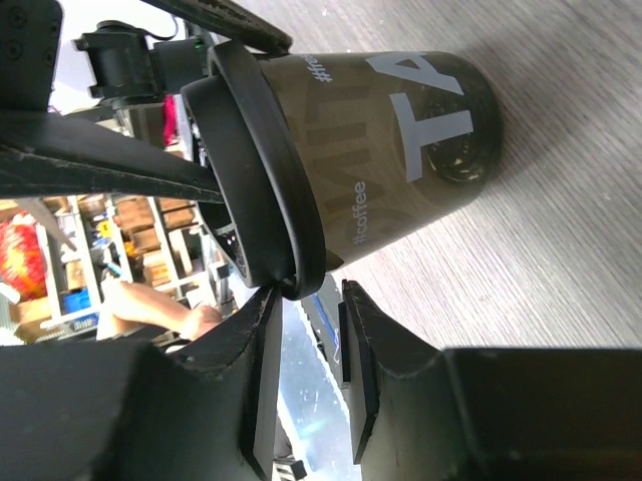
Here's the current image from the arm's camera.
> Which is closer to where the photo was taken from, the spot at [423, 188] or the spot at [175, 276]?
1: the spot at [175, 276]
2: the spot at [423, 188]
2: the spot at [423, 188]
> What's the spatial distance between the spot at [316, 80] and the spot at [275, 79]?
0.5 inches
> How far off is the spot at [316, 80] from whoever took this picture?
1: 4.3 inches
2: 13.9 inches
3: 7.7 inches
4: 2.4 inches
1: 4.3 inches
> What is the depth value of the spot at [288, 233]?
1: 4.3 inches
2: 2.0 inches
1: 4.3 inches
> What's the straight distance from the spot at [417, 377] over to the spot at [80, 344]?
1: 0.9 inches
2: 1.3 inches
2: 1.3 inches
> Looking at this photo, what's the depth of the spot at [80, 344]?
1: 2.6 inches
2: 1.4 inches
2: 1.4 inches
